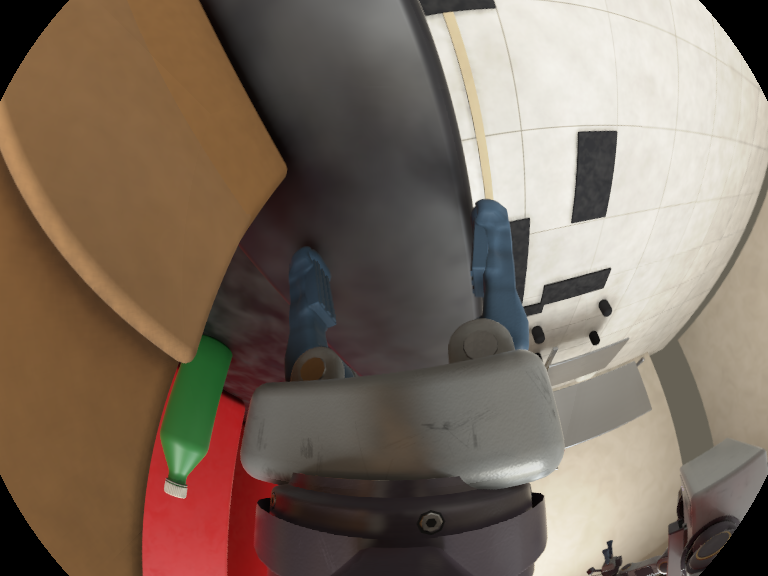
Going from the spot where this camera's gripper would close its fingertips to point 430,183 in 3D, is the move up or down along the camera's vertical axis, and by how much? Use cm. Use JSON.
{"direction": "up", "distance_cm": 2.5}

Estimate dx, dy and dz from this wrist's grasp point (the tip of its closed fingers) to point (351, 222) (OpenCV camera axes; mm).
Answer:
(-21, -10, 6)

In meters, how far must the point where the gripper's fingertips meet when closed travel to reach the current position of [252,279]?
0.172

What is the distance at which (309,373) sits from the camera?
7.4 centimetres

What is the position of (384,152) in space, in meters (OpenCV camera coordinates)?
(0.000, -0.058, 0.100)

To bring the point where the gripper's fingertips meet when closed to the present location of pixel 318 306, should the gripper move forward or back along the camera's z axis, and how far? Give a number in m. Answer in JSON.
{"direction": "back", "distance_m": 0.023}

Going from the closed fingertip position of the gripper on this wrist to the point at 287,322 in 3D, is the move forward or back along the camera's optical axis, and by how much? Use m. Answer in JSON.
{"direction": "forward", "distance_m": 0.160}

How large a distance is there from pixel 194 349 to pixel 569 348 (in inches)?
126.71

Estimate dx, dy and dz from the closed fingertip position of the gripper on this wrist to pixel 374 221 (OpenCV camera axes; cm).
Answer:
(-1.0, -1.0, 0.6)

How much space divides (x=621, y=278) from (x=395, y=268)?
7.879ft

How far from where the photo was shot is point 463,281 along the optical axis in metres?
0.158

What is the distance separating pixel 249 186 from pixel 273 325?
0.852 feet

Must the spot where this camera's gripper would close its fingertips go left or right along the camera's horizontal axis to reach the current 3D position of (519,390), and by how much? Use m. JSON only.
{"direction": "right", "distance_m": 0.019}

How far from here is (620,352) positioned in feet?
8.722

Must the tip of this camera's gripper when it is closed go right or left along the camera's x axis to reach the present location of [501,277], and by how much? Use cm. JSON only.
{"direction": "right", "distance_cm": 3.3}

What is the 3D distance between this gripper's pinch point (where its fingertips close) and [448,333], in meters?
0.113

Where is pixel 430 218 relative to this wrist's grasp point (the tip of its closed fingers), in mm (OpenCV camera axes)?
(18, -12, 4)

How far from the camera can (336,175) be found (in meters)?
0.108

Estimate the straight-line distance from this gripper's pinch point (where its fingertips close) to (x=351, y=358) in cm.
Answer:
15.0

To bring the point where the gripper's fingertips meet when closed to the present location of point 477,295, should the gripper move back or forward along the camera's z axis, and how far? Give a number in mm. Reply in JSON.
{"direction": "back", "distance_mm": 28}
